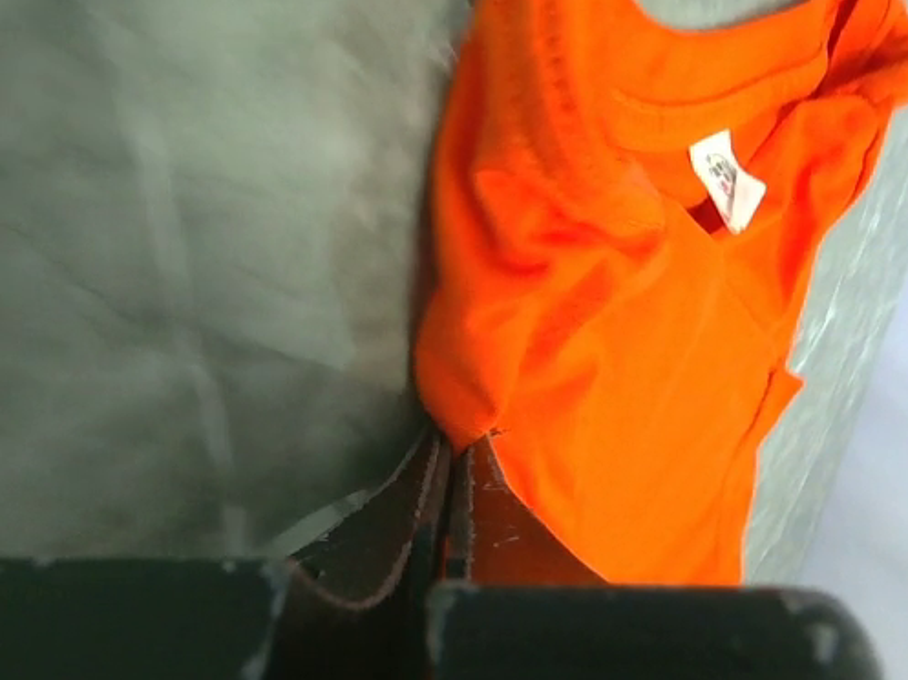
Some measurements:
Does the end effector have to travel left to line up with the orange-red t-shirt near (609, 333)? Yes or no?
no
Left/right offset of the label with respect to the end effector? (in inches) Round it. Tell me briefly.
Estimate: 3 in to the right.
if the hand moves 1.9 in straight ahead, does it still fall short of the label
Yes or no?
yes
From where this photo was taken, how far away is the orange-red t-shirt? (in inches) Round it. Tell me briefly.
The camera is 7 in from the orange-red t-shirt.
